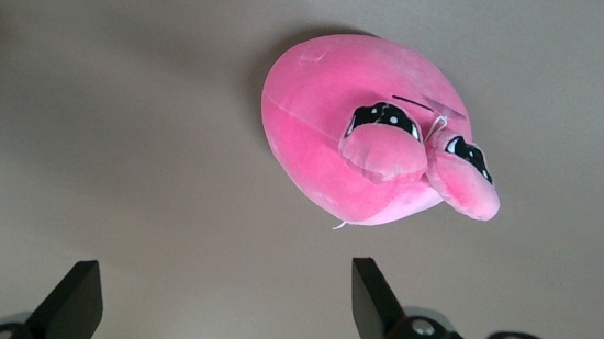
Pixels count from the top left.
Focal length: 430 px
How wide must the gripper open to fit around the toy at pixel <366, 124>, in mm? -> Best guess: 162 millimeters.
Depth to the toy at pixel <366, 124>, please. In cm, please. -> Roughly 26.3 centimeters.
